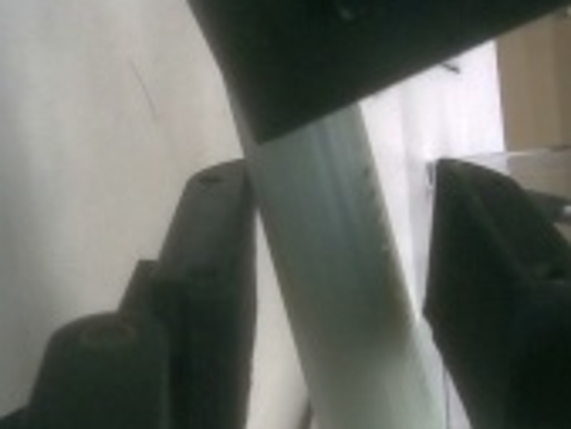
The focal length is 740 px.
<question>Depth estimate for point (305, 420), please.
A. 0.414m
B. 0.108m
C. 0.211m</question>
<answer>C</answer>
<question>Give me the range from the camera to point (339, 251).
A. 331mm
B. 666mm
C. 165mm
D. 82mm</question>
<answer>D</answer>
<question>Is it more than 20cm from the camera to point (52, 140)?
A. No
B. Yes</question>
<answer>A</answer>
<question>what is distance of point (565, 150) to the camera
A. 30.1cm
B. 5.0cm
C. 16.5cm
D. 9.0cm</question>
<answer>A</answer>
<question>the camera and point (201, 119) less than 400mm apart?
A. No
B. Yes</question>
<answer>B</answer>
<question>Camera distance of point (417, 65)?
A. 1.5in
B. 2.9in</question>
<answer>B</answer>
